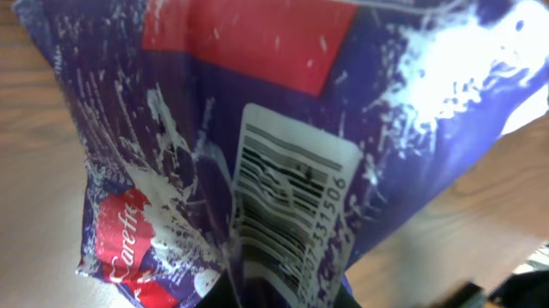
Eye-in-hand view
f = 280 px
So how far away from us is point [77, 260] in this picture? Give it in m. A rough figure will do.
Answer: 0.20m.
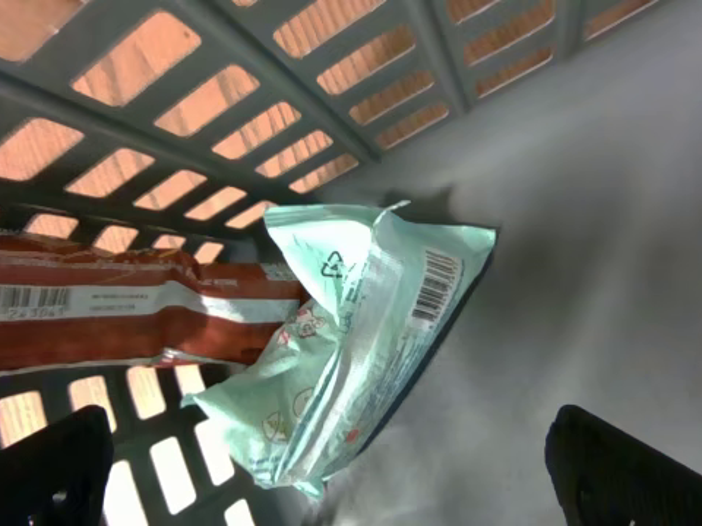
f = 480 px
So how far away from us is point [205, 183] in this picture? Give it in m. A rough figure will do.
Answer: 0.15m.
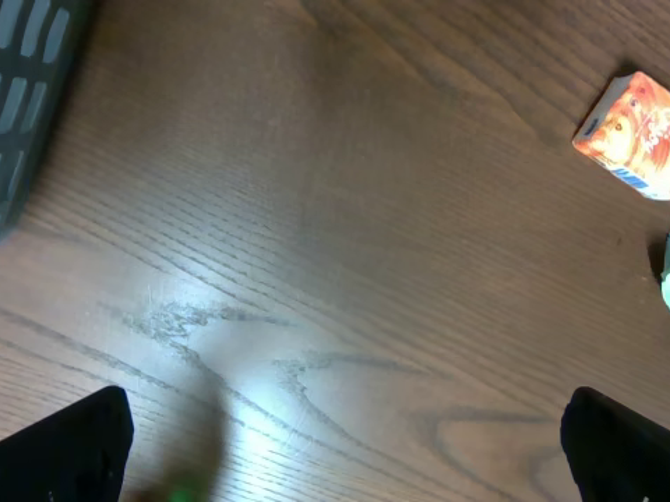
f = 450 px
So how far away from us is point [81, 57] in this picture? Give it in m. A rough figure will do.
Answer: 0.27m.
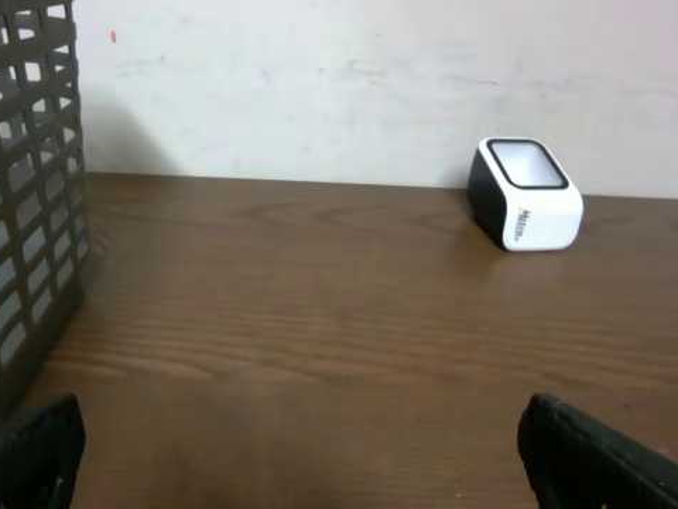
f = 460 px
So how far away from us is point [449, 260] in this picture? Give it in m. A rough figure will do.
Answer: 0.48m.
